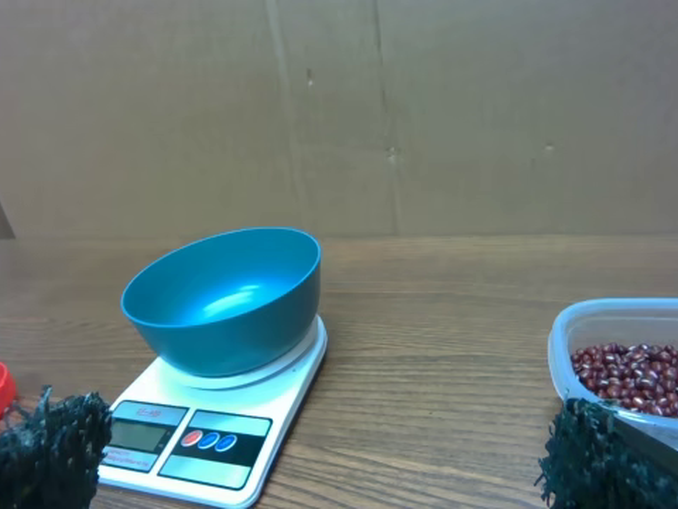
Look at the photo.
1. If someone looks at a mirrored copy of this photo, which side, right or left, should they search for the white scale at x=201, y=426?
right
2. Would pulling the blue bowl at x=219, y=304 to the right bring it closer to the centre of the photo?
yes
